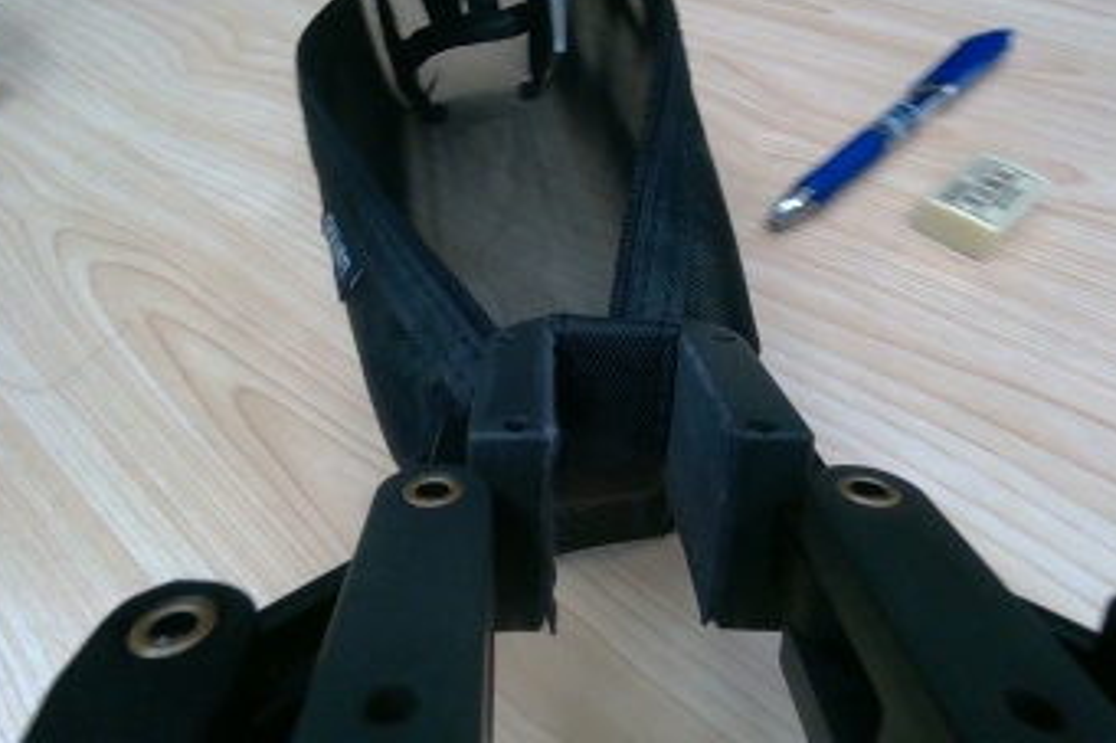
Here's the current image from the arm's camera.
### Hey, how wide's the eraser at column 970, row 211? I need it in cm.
about 2.2 centimetres

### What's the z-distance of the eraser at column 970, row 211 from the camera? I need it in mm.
about 206 millimetres

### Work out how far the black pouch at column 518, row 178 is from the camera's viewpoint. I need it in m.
about 0.249 metres

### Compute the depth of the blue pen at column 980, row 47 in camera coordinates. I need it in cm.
about 26.5 centimetres

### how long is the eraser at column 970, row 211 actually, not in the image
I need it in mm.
about 33 millimetres

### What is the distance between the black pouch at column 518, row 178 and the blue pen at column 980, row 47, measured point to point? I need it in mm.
about 181 millimetres

